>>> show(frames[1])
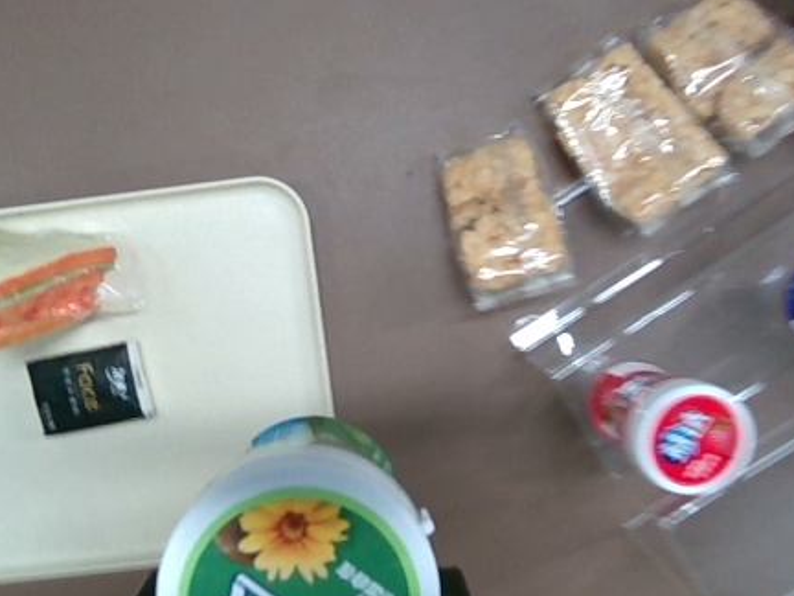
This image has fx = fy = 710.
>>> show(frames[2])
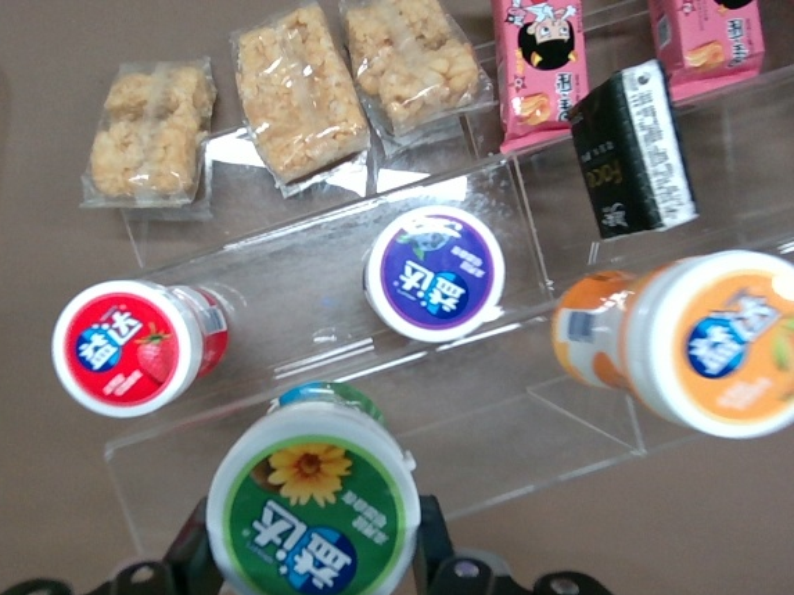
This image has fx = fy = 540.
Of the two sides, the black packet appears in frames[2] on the right.
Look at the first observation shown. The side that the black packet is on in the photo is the left.
